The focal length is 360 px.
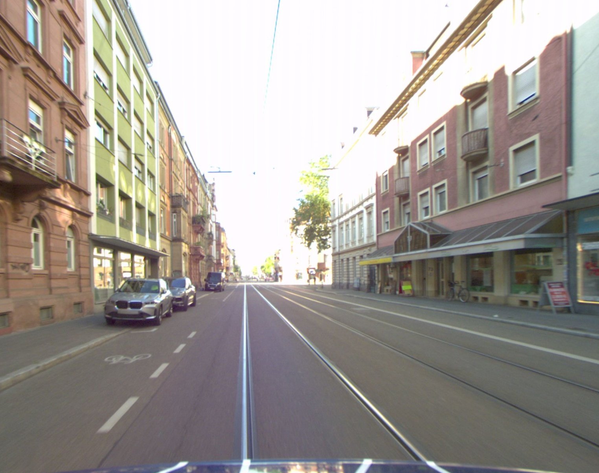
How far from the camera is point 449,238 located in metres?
20.4

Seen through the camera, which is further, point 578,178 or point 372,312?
point 372,312

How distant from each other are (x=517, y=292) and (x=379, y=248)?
15.1 m

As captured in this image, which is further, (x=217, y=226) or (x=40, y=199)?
(x=217, y=226)

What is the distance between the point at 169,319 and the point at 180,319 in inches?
22.6

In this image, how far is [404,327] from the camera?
1156 centimetres

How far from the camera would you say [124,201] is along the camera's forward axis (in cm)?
2026

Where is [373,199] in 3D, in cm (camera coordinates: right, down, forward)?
(601, -304, 3296)

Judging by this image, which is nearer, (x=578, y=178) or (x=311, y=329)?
(x=311, y=329)

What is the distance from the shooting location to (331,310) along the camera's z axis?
674 inches

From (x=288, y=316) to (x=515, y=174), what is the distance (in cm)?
1109

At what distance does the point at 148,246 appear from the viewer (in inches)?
907

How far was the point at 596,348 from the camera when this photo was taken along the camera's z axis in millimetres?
8907

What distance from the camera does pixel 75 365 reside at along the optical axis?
261 inches

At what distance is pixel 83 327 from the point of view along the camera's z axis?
10921mm

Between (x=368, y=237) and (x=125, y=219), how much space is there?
836 inches

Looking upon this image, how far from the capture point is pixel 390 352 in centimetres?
797

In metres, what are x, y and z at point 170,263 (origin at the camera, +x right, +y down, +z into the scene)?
(-11.68, 2.38, 30.62)

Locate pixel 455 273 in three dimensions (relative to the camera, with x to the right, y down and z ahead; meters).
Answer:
(8.11, 2.09, 20.54)

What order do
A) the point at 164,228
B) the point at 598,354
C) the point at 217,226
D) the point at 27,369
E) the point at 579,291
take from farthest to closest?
the point at 217,226 → the point at 164,228 → the point at 579,291 → the point at 598,354 → the point at 27,369

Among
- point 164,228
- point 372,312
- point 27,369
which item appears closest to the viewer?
point 27,369

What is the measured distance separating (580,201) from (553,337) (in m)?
4.60

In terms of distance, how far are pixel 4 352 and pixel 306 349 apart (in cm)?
706
